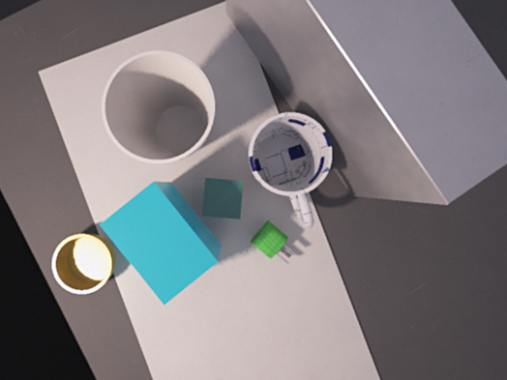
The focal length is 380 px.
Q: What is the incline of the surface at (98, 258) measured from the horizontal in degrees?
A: 0
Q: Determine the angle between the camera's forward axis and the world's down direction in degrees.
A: 3
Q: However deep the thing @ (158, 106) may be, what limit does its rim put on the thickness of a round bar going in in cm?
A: 8.5
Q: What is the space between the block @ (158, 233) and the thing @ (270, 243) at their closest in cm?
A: 3.3
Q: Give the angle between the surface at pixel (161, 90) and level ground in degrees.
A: 83
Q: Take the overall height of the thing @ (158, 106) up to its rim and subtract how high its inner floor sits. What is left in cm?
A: 12.6
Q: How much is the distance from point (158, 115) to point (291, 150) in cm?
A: 15.5
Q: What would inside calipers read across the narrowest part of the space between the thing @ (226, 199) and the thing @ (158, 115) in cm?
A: 2.8
